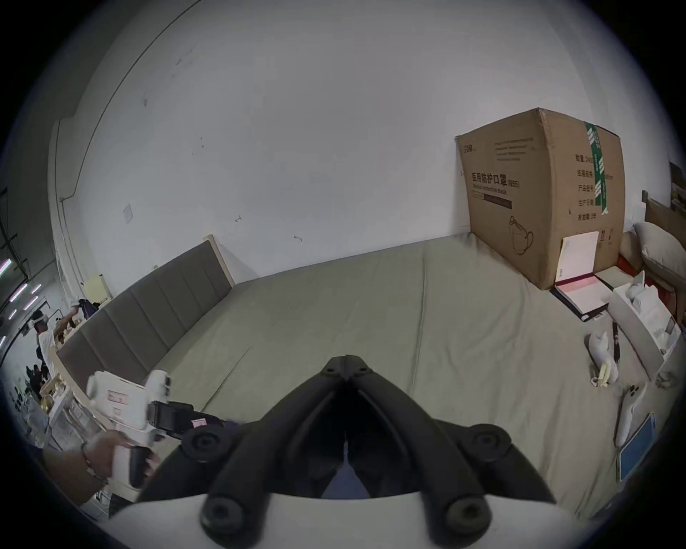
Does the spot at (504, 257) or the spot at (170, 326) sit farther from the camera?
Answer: the spot at (170, 326)
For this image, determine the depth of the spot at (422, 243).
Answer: 95.3cm
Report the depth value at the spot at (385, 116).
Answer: 75.6cm
